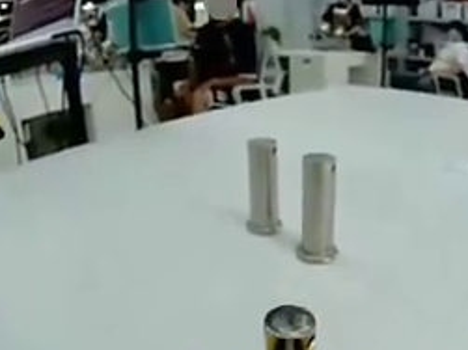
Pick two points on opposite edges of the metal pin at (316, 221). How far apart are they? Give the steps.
Actual span ≈ 6.7 cm
Edges: (316, 153), (316, 263)
Apparent span = 263 - 153 = 110 px
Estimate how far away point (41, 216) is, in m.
0.308
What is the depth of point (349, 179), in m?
0.368
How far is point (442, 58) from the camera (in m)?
3.751
